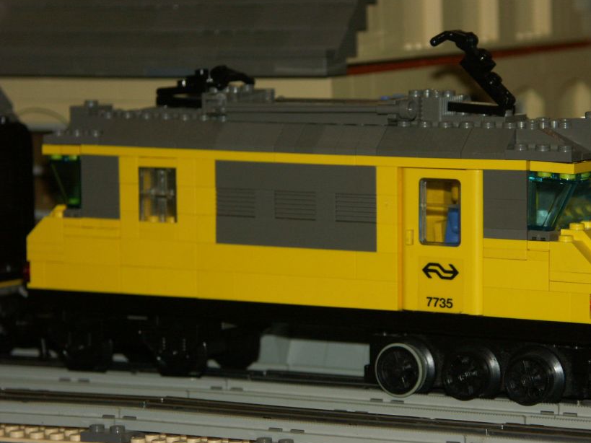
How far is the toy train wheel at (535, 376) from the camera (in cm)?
98.4
